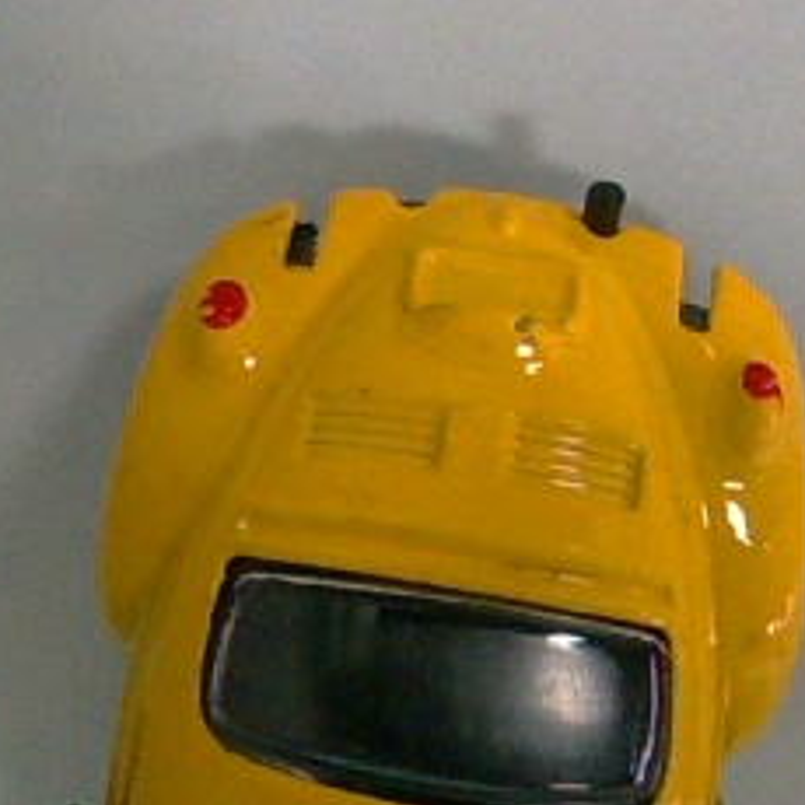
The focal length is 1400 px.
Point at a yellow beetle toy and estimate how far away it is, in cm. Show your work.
Location: (463, 467)
Opposite edges: (119, 718), (716, 795)
Span in pixels = sqrt((716 - 119)^2 + (795 - 718)^2) = 602 px
True span ≈ 3.4 cm
Distance from the camera = focal length * true span / span in pixels = 1400 * 3.4 / 602 = 7.9 cm
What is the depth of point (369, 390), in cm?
8.0
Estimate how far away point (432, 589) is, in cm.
7.6
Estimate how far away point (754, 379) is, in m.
0.083
